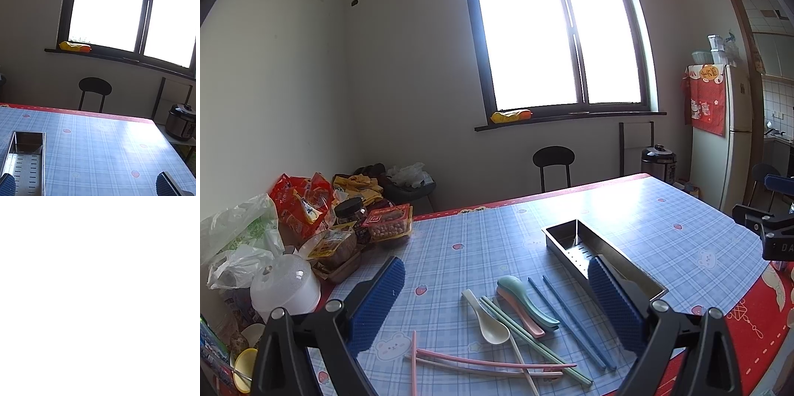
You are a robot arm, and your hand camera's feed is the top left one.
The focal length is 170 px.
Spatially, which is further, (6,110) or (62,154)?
(6,110)

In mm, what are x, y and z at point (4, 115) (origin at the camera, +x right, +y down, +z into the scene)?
(-358, 58, 594)

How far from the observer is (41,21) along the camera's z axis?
1.255 meters

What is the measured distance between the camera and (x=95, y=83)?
127.6cm

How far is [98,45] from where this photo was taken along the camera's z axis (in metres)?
1.478

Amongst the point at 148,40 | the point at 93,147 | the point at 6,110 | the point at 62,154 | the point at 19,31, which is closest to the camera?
the point at 62,154

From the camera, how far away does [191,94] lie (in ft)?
5.272

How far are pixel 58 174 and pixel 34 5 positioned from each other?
1330 mm

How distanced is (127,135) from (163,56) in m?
1.264

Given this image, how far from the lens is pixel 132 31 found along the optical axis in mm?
1496

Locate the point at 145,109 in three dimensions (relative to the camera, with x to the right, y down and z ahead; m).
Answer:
(0.457, 0.107, 1.609)

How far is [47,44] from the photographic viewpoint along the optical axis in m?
1.316

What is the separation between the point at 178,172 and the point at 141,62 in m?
1.211

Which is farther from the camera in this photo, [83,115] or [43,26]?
[43,26]

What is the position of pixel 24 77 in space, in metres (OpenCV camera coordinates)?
(-0.610, -0.187, 1.354)

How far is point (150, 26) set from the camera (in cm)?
149.4

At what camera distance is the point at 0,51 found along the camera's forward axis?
1259 millimetres

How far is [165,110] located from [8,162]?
1.550 meters

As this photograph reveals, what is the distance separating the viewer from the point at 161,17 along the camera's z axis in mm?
1475

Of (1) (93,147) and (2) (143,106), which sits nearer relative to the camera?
(1) (93,147)

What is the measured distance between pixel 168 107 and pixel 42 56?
1.249 m

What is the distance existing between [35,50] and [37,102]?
1.486ft

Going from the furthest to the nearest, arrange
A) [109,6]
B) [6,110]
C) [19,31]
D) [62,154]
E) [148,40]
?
[148,40] → [109,6] → [19,31] → [6,110] → [62,154]
